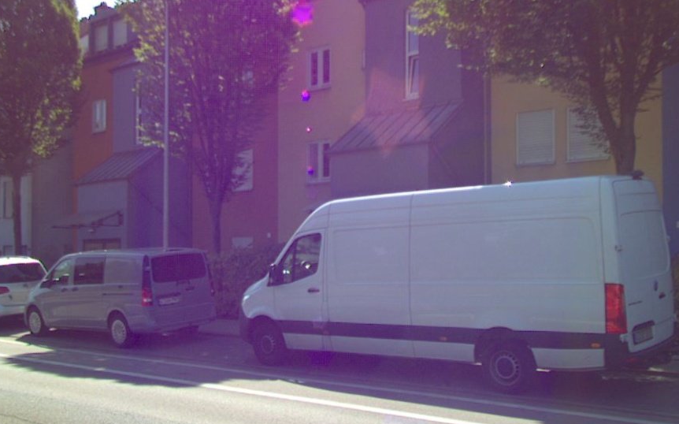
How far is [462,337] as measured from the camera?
10390 mm

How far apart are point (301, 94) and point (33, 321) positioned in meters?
10.2

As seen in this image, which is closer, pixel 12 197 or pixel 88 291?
pixel 88 291

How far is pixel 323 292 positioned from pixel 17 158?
18.1 metres

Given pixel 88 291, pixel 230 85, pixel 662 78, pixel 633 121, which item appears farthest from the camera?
pixel 230 85

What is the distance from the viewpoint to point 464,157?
18.5 meters

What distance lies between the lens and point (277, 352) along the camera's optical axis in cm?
1260

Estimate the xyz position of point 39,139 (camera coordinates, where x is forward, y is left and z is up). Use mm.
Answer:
(27729, 10715, 2536)

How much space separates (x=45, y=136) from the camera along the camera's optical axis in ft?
87.7

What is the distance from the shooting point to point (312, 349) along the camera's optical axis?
12.2 meters

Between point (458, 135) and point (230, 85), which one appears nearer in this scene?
point (458, 135)

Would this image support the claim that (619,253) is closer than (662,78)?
Yes

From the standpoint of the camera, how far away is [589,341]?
30.4 ft

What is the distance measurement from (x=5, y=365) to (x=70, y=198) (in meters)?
21.7

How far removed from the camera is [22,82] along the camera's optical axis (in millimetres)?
25510

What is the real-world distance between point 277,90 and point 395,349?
36.2 feet

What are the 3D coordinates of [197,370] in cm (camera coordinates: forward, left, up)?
(1205, 222, -240)

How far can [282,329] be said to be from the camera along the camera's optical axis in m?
12.5

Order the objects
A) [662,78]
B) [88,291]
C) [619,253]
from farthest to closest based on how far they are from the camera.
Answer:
[88,291], [662,78], [619,253]

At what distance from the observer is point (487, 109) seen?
19.4 meters

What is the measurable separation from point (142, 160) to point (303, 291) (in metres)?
15.3

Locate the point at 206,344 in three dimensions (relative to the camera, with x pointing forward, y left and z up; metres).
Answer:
(15.60, 2.67, -2.58)

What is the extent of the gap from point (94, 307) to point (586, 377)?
9.81 meters
